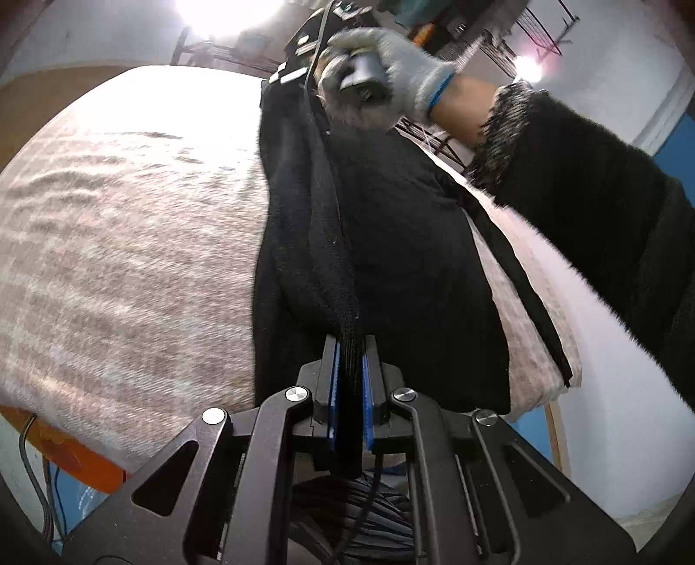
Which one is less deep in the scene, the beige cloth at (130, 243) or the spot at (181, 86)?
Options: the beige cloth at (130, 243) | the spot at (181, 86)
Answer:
the beige cloth at (130, 243)
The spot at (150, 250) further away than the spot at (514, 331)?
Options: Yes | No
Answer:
No
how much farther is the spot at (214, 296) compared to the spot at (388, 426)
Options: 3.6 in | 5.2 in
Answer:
3.6 in
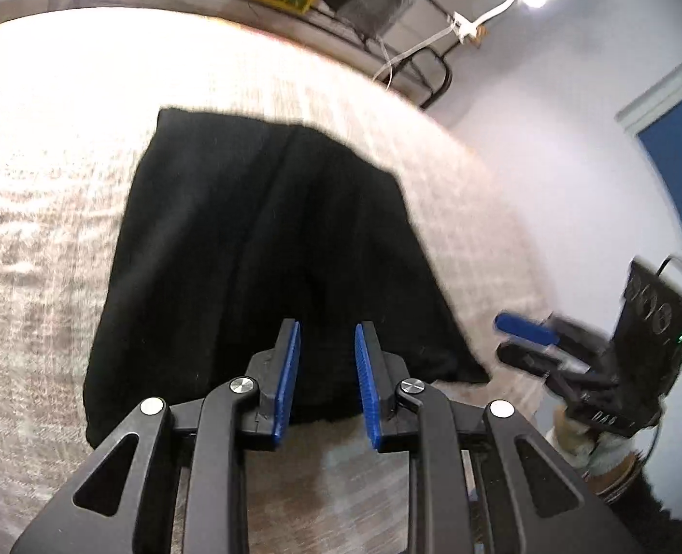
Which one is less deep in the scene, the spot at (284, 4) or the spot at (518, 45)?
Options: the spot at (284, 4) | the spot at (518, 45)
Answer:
the spot at (284, 4)
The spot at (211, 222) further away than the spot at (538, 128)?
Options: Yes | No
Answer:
No
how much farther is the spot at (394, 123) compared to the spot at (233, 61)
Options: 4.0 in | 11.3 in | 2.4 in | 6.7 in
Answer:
6.7 in
